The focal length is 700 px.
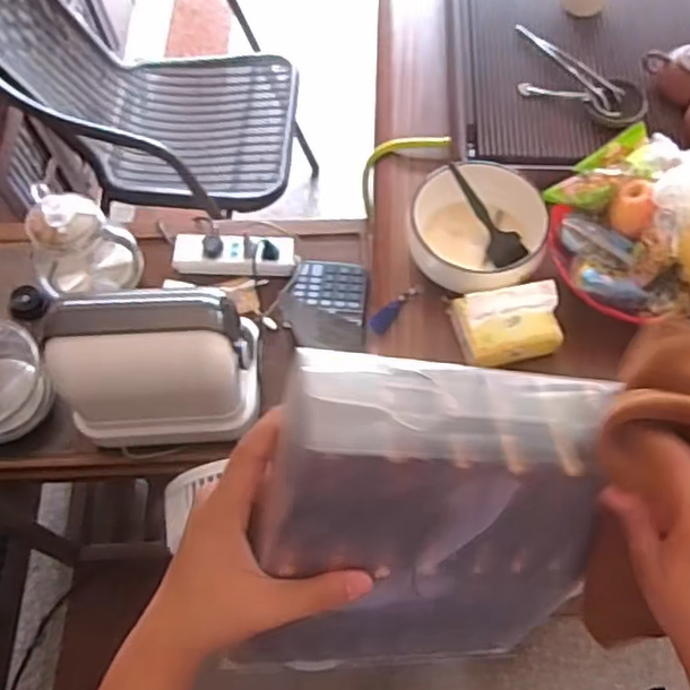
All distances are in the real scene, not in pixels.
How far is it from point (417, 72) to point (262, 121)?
52.5 cm

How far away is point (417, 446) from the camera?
1.013 feet

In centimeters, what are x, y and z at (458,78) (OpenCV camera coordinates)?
(18.4, -41.0, 112.8)

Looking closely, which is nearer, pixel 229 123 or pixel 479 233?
pixel 479 233

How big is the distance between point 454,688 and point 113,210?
3.905 feet

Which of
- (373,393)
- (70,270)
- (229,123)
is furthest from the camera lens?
(229,123)

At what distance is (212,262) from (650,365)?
884 mm

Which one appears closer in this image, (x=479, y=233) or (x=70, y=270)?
(x=479, y=233)

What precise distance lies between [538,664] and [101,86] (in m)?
1.545

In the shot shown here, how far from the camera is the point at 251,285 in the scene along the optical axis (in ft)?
3.590

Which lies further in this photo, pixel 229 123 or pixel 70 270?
pixel 229 123

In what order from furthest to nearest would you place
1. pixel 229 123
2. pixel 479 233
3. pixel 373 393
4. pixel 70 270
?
pixel 229 123 → pixel 70 270 → pixel 479 233 → pixel 373 393

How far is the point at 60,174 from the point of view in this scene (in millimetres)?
1788

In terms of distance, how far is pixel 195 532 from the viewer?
381 millimetres

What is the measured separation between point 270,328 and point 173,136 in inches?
30.82

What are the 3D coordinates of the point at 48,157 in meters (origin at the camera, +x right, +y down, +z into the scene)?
(-0.662, -0.415, 1.740)

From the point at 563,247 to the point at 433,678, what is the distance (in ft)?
3.029

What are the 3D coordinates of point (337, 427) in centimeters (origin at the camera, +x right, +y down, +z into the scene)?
(-0.2, 3.6, 29.9)

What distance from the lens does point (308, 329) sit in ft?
3.183

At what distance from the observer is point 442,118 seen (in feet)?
3.716

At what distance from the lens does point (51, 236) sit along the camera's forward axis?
1.037m

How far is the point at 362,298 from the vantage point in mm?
1103

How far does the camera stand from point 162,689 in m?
0.366
